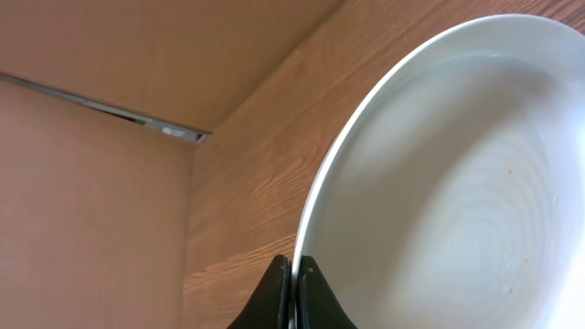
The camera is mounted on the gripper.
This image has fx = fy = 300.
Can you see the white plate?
yes
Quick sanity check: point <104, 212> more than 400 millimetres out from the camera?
yes
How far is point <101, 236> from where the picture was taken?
~724 millimetres
